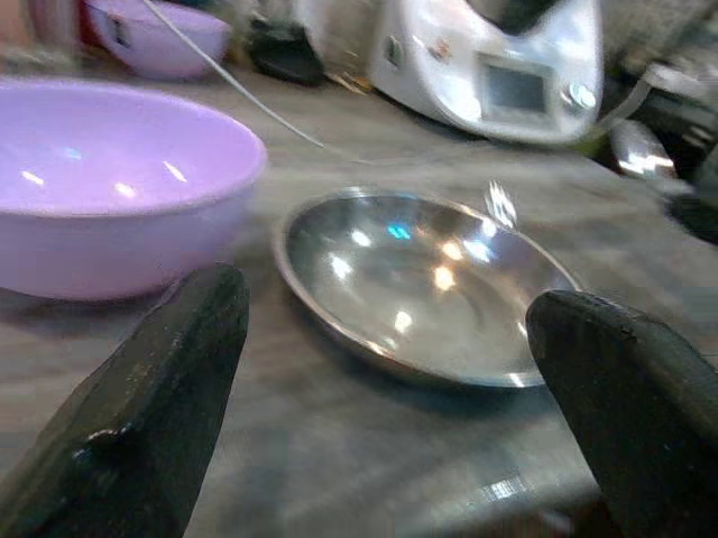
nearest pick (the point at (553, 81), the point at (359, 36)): the point at (553, 81)
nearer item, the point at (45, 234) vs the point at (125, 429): the point at (125, 429)
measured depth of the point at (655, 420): 6.5 centimeters
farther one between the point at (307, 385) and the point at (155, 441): the point at (307, 385)
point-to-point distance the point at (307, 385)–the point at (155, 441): 13.4 centimeters
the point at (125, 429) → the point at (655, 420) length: 7.1 centimeters
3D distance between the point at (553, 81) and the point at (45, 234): 62.3 centimeters
